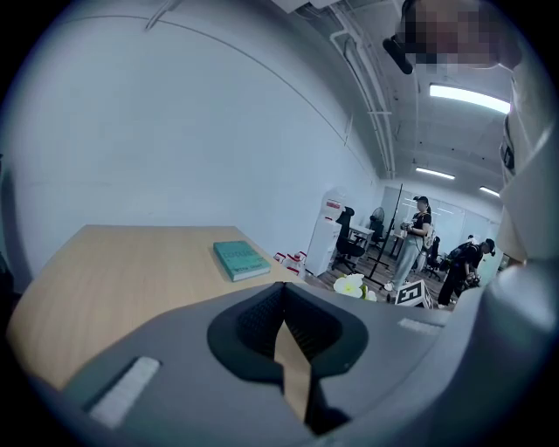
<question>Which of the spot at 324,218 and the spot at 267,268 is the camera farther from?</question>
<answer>Of the spot at 324,218 and the spot at 267,268, the one farther from the camera is the spot at 324,218.</answer>
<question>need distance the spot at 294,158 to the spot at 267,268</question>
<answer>The vector from the spot at 294,158 to the spot at 267,268 has a length of 108.1 centimetres.</answer>
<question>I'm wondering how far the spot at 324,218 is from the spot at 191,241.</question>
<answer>The distance separating the spot at 191,241 and the spot at 324,218 is roughly 156.8 centimetres.</answer>
